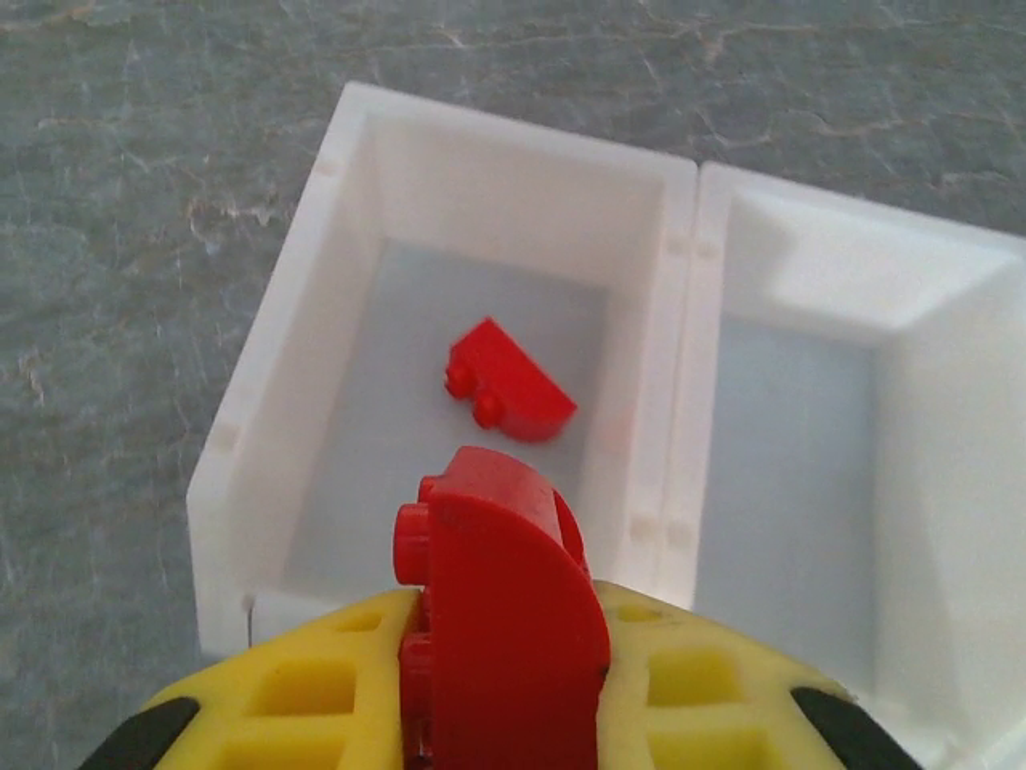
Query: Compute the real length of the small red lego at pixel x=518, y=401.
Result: Roughly 1.9 in at its longest.
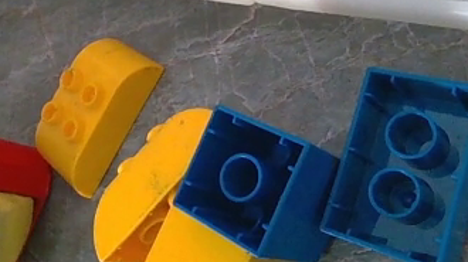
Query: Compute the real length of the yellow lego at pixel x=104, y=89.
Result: Roughly 2.3 in at its longest.
